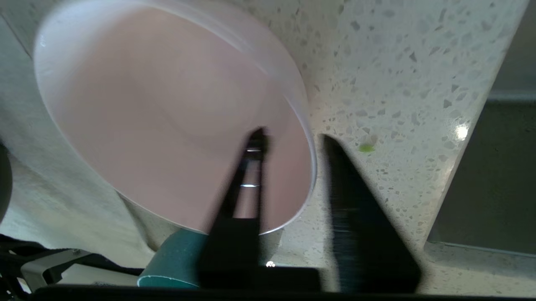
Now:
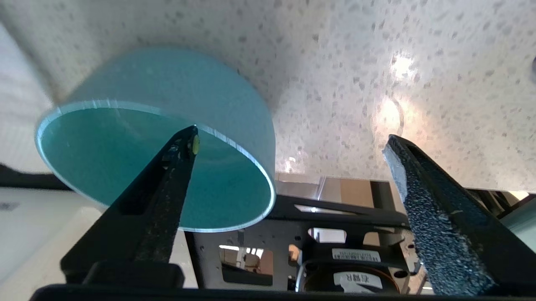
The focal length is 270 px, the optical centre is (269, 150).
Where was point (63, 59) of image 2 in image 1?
[157, 219]
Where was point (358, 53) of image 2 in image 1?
[318, 232]
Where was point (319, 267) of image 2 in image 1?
out of view
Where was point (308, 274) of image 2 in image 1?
out of view
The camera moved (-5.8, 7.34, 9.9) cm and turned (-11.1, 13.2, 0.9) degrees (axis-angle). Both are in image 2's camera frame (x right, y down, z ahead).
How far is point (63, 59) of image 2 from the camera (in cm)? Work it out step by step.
In image 1: (157, 219)
Lens distortion: small
Without the rotation = (157, 219) rotated by (11.1, -13.2, -0.9) degrees = (81, 173)
Disparity in y = 173 - 59 = 114 px
Pixels from centre = 173 - 150 = 23 px
Depth = (focal length * move down - pixels from centre * move ahead) / disparity = (270 * 7.34 - 23 * 9.9) / 114 = (1981.8 - 227.7) / 114 = 1754.1 / 114 = 15.4 cm
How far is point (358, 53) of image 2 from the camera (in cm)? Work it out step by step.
In image 1: (318, 232)
Lens distortion: small
Without the rotation = (318, 232) rotated by (11.1, -13.2, -0.9) degrees = (255, 176)
Disparity in y = 176 - 53 = 123 px
Pixels from centre = 176 - 150 = 26 px
Depth = (focal length * move down - pixels from centre * move ahead) / disparity = (270 * 7.34 - 26 * 9.9) / 123 = (1981.8 - 257.4) / 123 = 1724.4 / 123 = 14.0 cm
